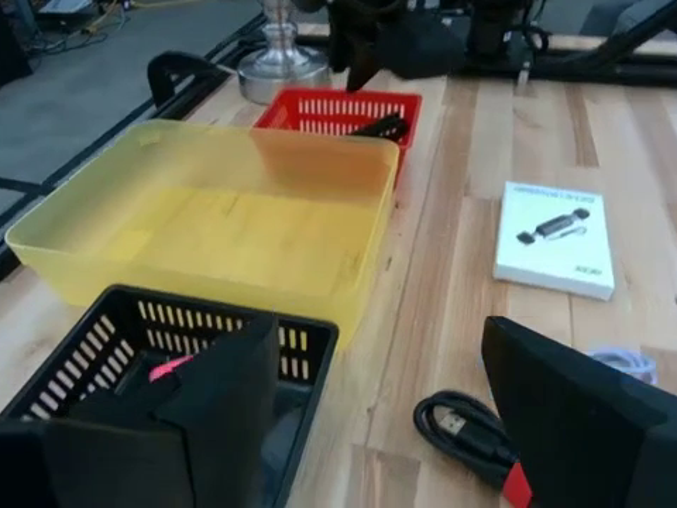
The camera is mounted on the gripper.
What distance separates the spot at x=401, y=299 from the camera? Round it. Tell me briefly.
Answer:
The distance between the lens and the spot at x=401, y=299 is 14 in.
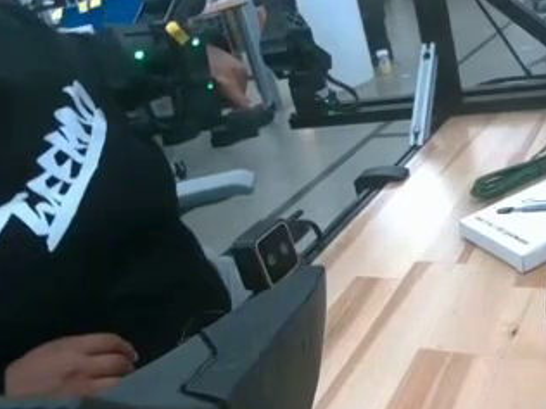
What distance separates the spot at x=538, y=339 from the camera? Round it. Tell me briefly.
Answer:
The distance between the lens and the spot at x=538, y=339 is 13 in.
